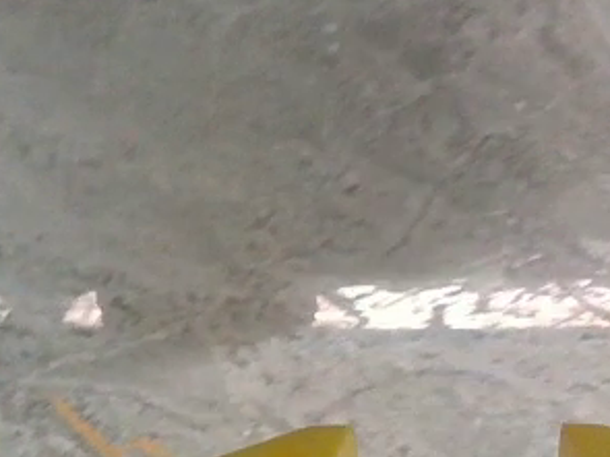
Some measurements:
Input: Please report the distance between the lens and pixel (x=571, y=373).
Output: 4.7 in, roughly.
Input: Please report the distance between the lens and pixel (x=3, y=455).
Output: 4.5 in, roughly.
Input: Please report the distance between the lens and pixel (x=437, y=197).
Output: 4.2 in, roughly.
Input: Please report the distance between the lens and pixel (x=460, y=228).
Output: 4.3 in, roughly.
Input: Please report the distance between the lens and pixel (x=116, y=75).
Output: 3.8 in, roughly.
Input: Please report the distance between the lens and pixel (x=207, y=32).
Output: 3.7 in, roughly.
